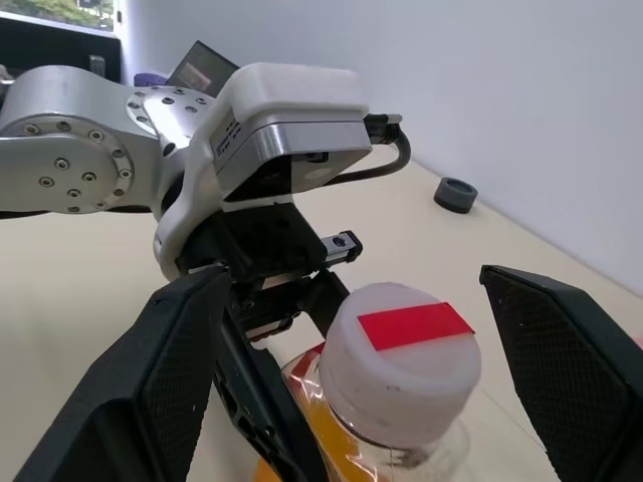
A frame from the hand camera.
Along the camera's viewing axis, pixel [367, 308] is 103 mm out.
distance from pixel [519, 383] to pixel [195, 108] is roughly 183 mm
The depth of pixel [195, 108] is 198 mm.
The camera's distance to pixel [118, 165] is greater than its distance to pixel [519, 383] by 92 mm.
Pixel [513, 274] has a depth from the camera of 91 mm.
